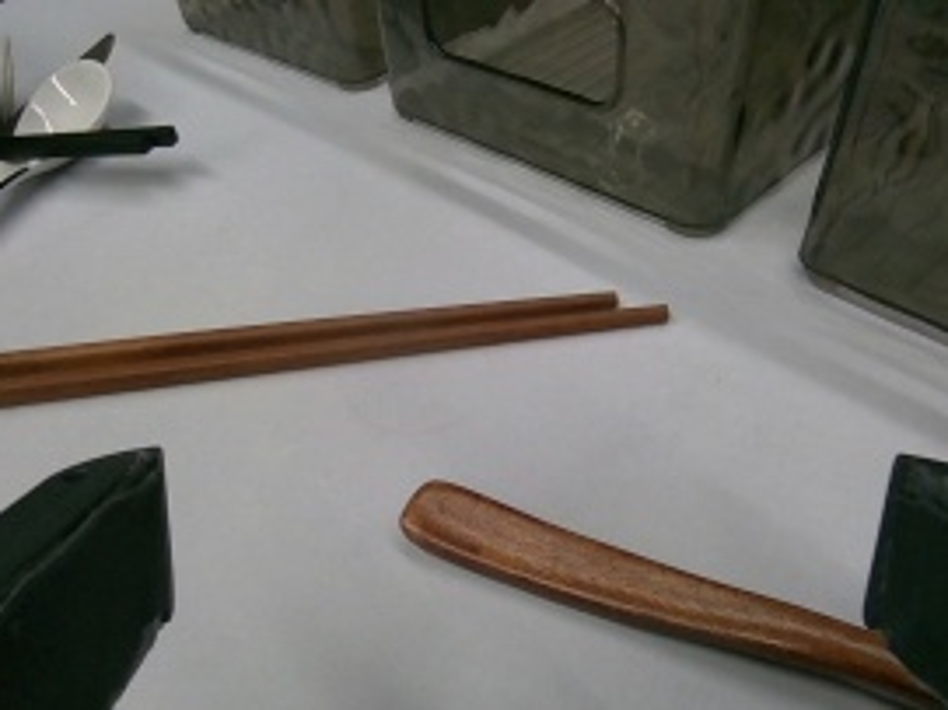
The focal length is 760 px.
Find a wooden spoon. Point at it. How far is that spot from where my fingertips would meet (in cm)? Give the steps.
Where the fingertips would meet: at (499, 464), depth: about 11.2 cm
Wooden spoon: at (641, 585), depth: about 14.9 cm
Ahead = object depth - fingertip depth = 14.9 - 11.2 = 3.7 cm
Right of the fingertips: about 3.1 cm
Down from the fingertips: about 2.6 cm
Total distance = sqrt(ahead^2 + right^2 + down^2) = sqrt(3.7^2 + 3.1^2 + 2.6^2) = 5.5 cm
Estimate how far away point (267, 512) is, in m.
0.18
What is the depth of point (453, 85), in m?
0.27
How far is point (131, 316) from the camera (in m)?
0.24
